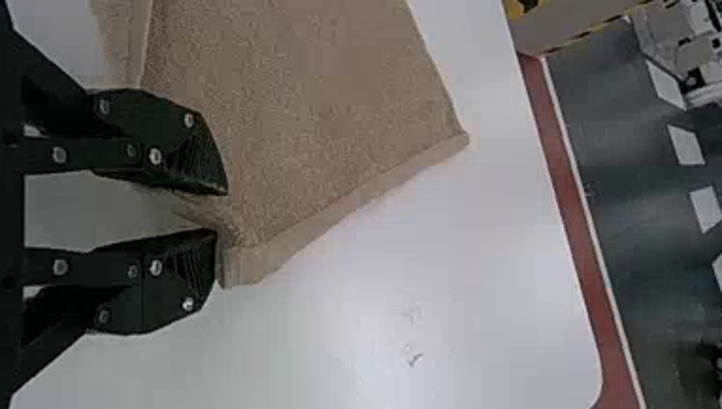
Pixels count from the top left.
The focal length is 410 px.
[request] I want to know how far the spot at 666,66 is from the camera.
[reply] Approximately 248.8in
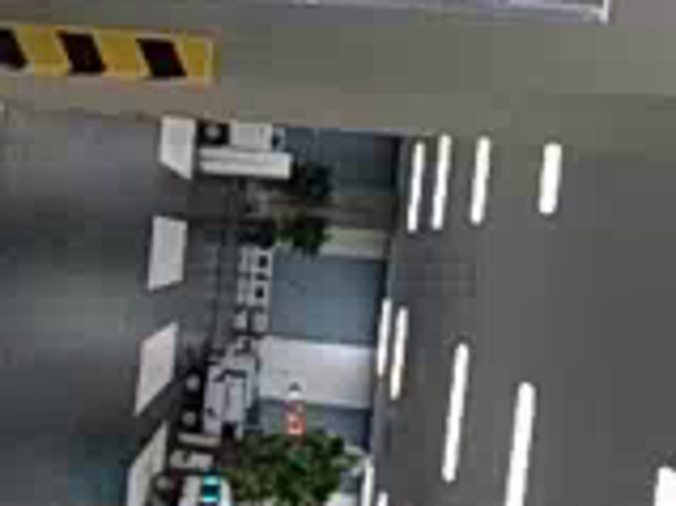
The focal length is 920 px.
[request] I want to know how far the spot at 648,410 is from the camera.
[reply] Approximately 180.7in
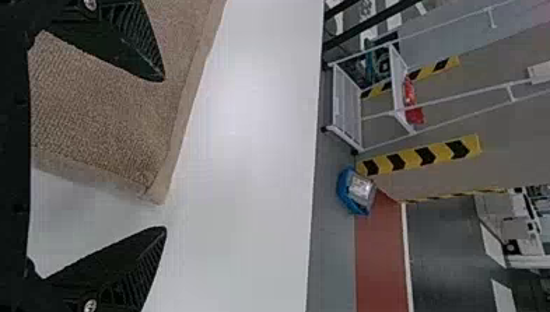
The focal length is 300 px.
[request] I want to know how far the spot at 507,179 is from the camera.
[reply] Approximately 79.8in
